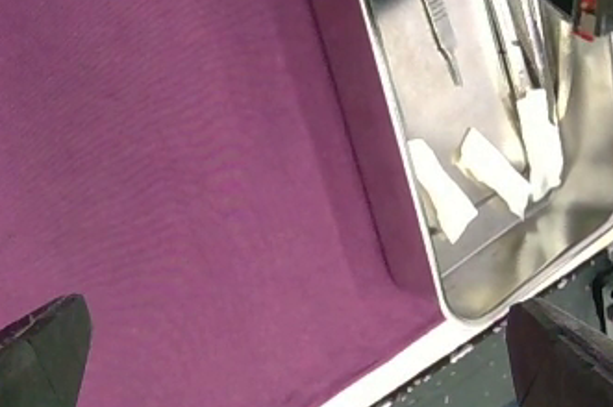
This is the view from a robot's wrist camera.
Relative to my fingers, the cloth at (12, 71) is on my left.
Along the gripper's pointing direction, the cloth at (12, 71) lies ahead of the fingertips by 5.0 inches.
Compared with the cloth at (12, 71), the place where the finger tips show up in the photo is lower.
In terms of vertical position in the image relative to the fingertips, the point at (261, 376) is further down.
